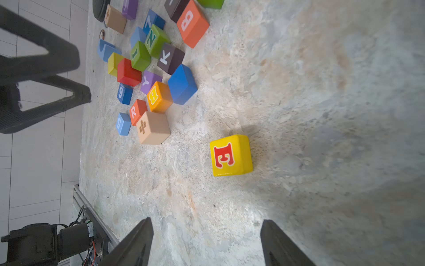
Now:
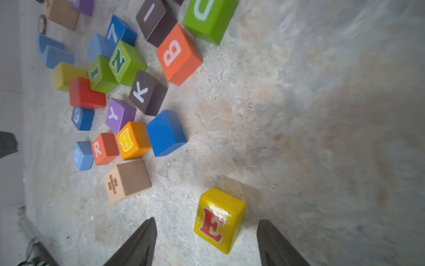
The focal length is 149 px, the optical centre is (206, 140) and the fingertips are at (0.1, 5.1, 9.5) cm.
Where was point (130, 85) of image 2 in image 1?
[159, 57]
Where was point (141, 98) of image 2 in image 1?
[165, 61]
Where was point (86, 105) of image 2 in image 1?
[127, 81]
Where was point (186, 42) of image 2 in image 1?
[196, 9]
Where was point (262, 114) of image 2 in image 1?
[251, 49]
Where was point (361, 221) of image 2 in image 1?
[327, 108]
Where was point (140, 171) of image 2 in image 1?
[163, 121]
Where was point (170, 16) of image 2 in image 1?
out of view
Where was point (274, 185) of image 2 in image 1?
[261, 102]
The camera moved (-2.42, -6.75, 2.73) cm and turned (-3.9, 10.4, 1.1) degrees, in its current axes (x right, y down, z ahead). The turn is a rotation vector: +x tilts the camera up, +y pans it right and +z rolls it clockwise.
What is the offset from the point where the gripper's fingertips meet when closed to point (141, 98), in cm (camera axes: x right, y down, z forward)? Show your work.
In image 1: (165, 61)
Lens distortion: small, but non-square pixels can throw off triangulation
Depth by eye ≈ 14.4 cm
Right of the camera ≈ -6.3 cm
Down from the camera ≈ -3.8 cm
Offset = (right, down, depth) − fingertips = (-6.3, -3.8, 14.4) − (0.1, 5.1, 9.5) = (-6.4, -8.9, 4.9) cm
Between the fingers? no
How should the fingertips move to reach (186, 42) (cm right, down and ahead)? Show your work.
In image 1: (196, 9)
Lens distortion: small, but non-square pixels can throw off triangulation
Depth by eye ≈ 11.5 cm
Right of the camera ≈ -1.5 cm
Down from the camera ≈ -7.1 cm
Offset = (right, down, depth) − fingertips = (-1.5, -7.1, 11.5) − (0.1, 5.1, 9.5) = (-1.6, -12.2, 2.0) cm
Between the fingers? no
